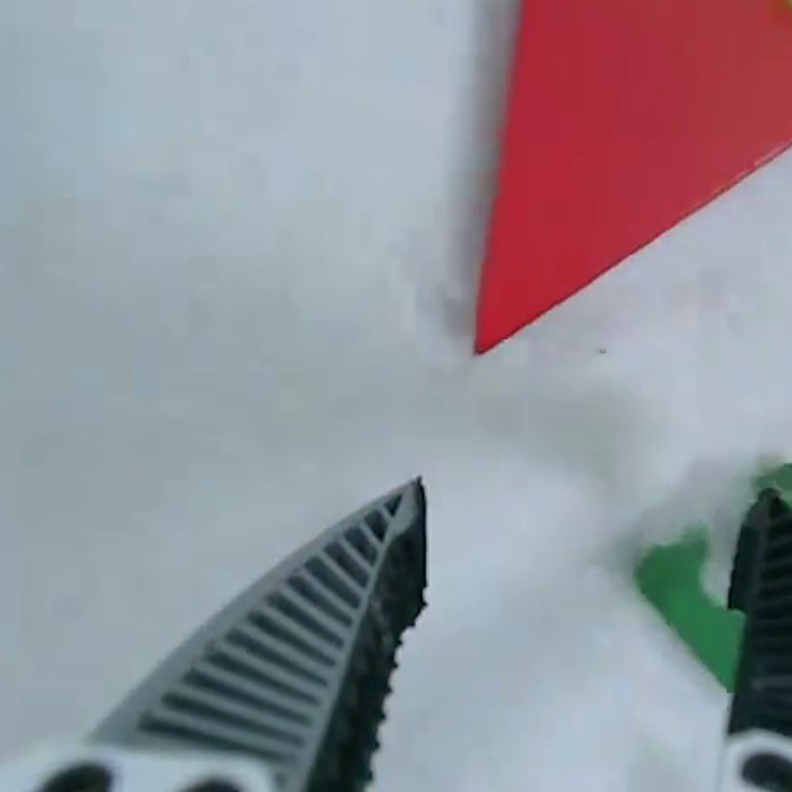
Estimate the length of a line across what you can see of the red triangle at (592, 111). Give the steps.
True span ≈ 3.9 cm
Edges: (520, 5), (672, 227)
Apparent span = √((672 − 520)² + (227 − 5)²) = 269 px
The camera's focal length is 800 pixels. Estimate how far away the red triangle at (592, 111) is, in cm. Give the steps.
Distance from the camera = focal length × true span ÷ apparent span = 800 × 3.9 ÷ 269 = 11.6 cm
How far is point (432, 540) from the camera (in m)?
0.15
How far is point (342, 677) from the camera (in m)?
0.09
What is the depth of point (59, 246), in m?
0.14
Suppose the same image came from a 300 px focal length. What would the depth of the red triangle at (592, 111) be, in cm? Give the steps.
Distance from the camera = focal length × true span ÷ apparent span = 300 × 3.9 ÷ 269 = 4.3 cm
